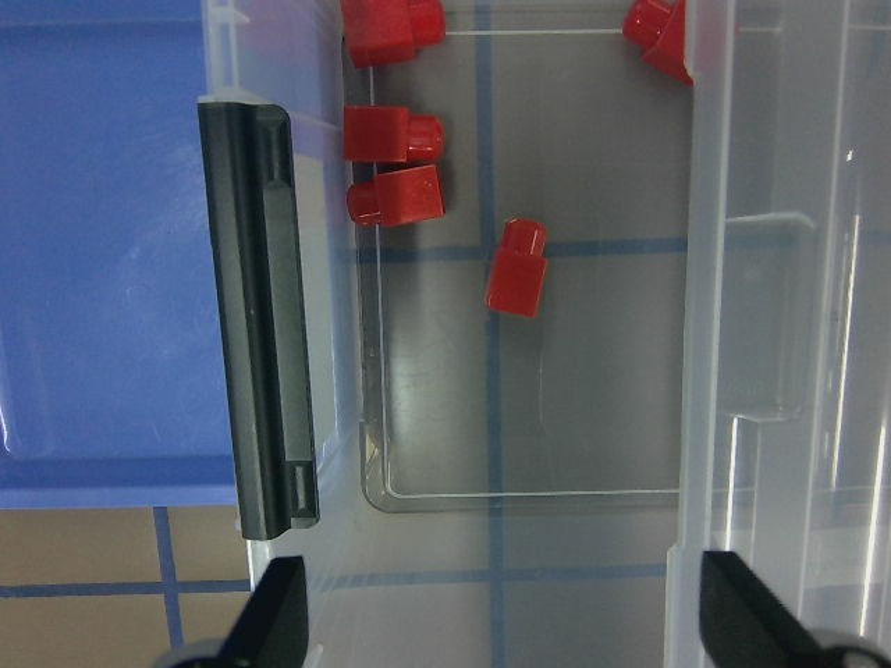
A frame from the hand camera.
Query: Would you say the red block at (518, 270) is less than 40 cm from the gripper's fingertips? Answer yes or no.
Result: yes
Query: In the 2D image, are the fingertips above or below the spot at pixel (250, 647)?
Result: above
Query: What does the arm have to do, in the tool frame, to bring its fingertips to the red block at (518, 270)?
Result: 2.7 cm to the right, 7.1 cm up and 23.5 cm forward
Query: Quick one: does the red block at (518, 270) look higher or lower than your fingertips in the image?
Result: higher
